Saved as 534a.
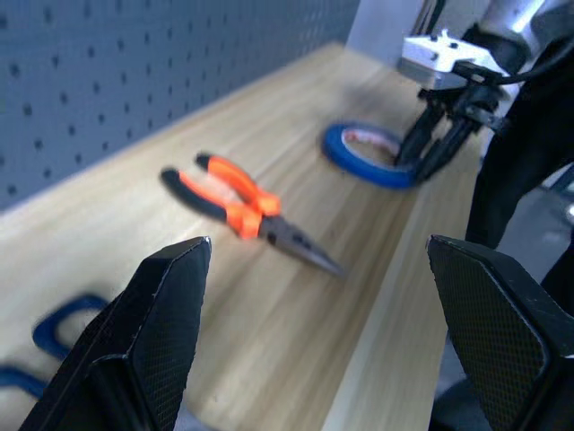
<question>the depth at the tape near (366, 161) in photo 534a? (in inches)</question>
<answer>13.7 in</answer>
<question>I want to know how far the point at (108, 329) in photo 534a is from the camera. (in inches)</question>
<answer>2.5 in</answer>
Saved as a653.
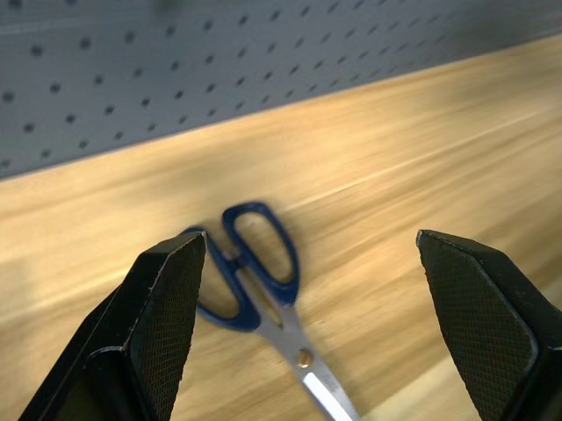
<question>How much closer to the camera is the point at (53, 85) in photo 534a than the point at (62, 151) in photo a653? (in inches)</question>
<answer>1.3 in</answer>
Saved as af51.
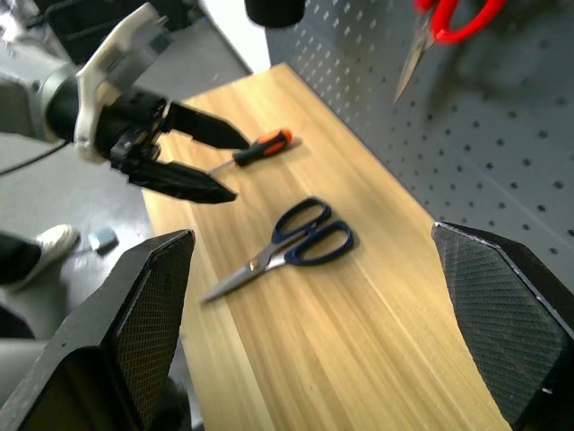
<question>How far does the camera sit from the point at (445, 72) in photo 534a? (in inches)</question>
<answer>11.1 in</answer>
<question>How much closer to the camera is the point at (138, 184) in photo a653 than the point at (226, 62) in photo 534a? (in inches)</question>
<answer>4.3 in</answer>
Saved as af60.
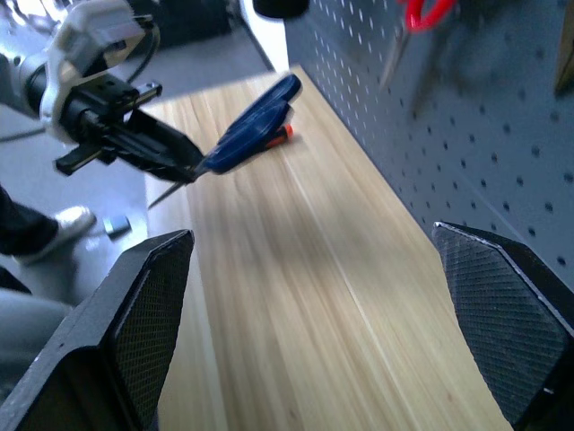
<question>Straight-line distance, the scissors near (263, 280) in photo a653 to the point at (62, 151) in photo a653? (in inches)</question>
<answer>6.9 in</answer>
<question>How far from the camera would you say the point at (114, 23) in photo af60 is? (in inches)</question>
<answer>8.9 in</answer>
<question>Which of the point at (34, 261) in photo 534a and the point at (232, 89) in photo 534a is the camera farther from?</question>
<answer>The point at (232, 89) in photo 534a</answer>
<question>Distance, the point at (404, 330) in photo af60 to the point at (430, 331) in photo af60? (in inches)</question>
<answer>0.8 in</answer>
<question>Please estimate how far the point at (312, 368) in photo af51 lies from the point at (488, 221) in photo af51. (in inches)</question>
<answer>7.7 in</answer>
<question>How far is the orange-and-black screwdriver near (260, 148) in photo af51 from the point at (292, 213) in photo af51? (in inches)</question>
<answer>4.6 in</answer>
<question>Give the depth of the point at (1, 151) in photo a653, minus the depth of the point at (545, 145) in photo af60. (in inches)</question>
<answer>1.2 in</answer>
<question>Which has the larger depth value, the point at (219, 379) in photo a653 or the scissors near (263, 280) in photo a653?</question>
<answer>The scissors near (263, 280) in photo a653</answer>
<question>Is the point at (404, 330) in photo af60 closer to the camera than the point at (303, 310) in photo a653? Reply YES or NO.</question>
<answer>NO</answer>
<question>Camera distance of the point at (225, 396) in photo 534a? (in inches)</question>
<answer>7.1 in</answer>
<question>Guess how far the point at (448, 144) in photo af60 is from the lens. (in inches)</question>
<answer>11.2 in</answer>
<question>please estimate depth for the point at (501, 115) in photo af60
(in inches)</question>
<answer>8.8 in</answer>
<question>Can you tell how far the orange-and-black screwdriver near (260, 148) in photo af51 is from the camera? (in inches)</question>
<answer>18.7 in</answer>
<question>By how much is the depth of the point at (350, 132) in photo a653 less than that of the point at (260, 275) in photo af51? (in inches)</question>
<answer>2.6 in</answer>
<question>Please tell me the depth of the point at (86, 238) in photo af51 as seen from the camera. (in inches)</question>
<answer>49.1 in</answer>
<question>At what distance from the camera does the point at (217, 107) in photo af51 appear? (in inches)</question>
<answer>22.6 in</answer>
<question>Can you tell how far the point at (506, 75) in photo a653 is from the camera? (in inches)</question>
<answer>15.3 in</answer>
